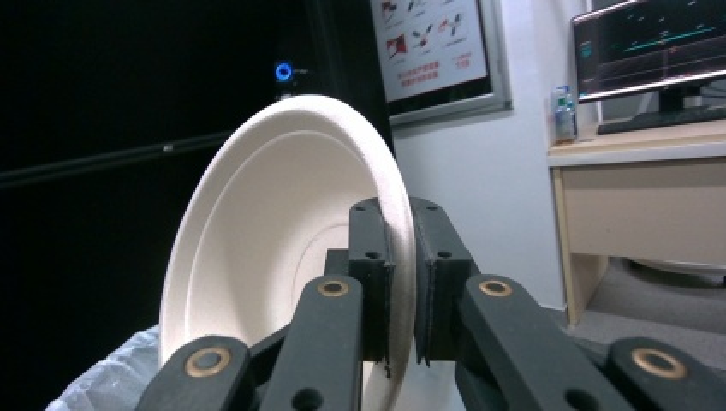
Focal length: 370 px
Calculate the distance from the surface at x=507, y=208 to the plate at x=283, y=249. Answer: Around 1.46 m, point to point.
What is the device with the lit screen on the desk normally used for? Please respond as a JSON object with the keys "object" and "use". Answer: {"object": "computer monitor", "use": "displaying visual output from a computer"}
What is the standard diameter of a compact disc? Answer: 12 centimetres
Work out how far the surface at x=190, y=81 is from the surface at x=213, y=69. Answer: The distance is about 0.09 m.
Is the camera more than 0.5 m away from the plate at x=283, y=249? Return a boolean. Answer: False
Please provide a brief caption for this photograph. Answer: Robotic gripper at work indoors
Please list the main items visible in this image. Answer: Gripper, white bowl, plastic bag, wall poster, desk, monitor, bottle
